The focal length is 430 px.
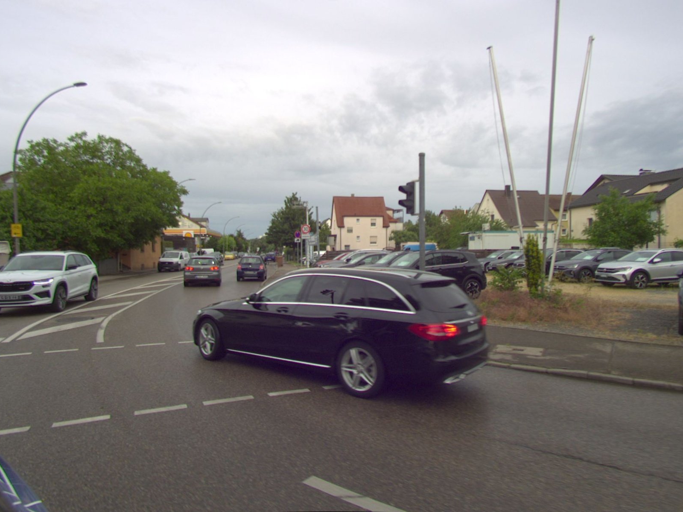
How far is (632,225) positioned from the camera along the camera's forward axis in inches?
1241

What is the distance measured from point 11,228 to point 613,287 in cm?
3039

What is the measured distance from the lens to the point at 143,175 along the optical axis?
33008 mm

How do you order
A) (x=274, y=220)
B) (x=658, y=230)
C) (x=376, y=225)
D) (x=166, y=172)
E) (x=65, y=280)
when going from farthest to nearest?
1. (x=376, y=225)
2. (x=274, y=220)
3. (x=166, y=172)
4. (x=658, y=230)
5. (x=65, y=280)

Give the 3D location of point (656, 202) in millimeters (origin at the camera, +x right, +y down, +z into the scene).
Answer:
(26486, -4391, 36119)

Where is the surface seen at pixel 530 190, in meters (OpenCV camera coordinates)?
(26.67, -8.94, 60.50)

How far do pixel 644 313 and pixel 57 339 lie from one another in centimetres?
1291

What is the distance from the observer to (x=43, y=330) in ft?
29.9

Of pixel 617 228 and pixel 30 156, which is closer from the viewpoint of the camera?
pixel 30 156

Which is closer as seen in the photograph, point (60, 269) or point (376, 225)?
point (60, 269)

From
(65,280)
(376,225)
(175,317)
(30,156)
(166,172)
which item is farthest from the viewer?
(376,225)

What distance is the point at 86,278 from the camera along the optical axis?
45.0ft

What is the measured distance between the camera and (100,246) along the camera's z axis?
99.5 ft

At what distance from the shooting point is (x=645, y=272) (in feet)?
53.8

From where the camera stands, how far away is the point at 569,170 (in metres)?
11.0

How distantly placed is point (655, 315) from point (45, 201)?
110 feet

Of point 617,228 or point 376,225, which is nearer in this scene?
point 617,228

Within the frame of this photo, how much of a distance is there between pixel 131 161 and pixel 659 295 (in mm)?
33611

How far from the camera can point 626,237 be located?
3137 cm

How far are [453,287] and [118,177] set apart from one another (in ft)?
112

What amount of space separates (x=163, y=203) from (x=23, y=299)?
2559cm

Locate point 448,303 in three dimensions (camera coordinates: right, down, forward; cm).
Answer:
(111, 47, 443)

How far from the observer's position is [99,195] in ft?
95.5
